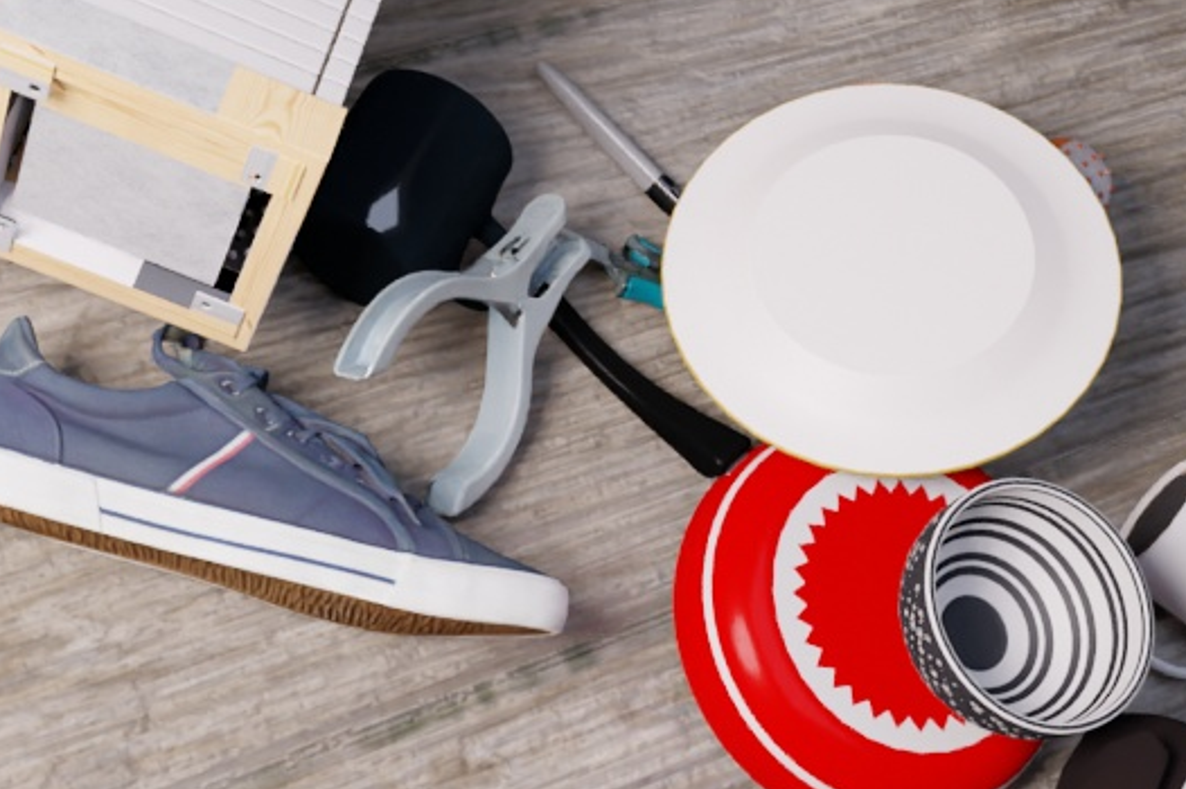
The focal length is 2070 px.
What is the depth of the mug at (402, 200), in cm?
103.6
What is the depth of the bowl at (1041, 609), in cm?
97.6
